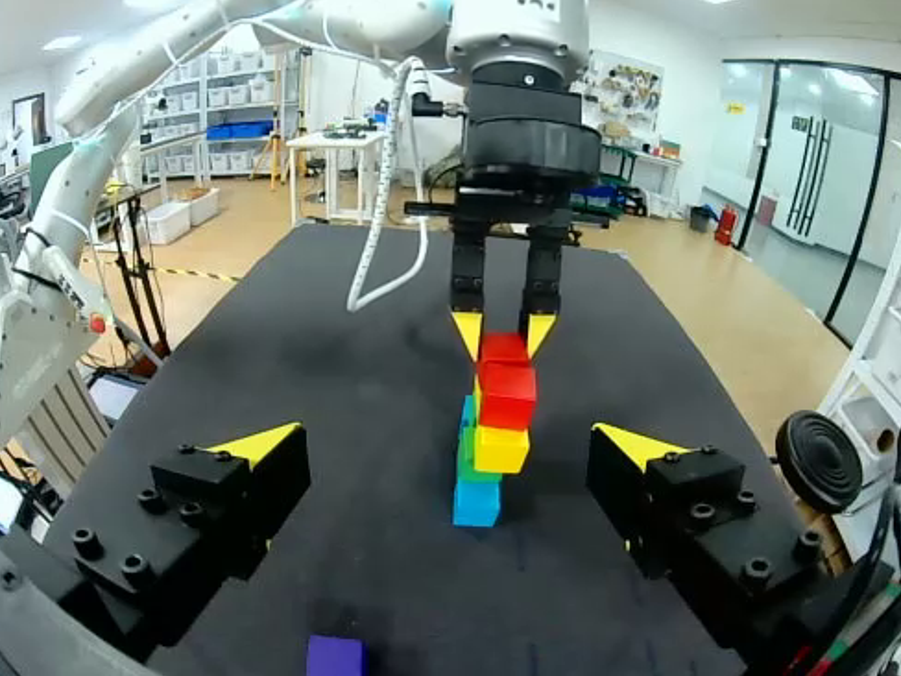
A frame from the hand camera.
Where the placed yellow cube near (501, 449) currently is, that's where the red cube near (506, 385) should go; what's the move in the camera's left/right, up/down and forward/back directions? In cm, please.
left by 0.3, down by 4.1, back by 0.2
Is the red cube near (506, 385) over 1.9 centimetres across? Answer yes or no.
Yes.
